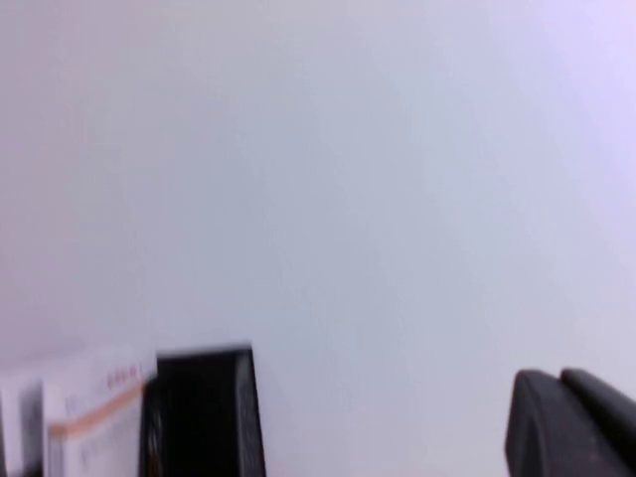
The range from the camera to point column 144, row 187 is 527mm.
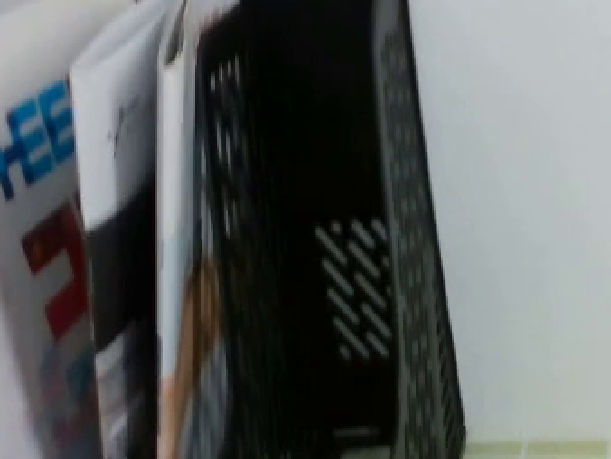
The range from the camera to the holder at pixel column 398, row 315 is 491mm.
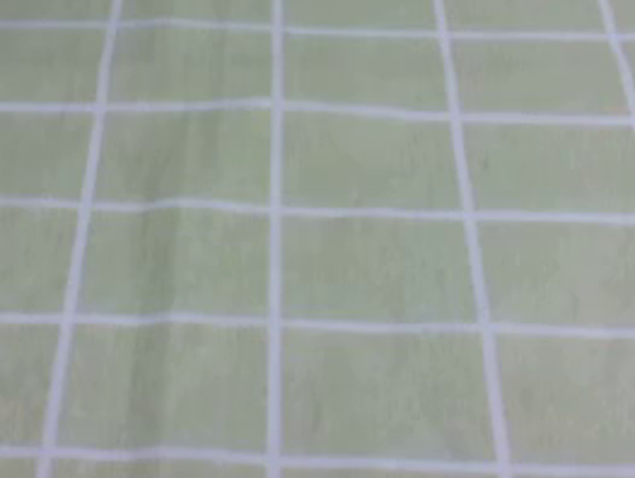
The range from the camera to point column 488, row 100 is 373mm.
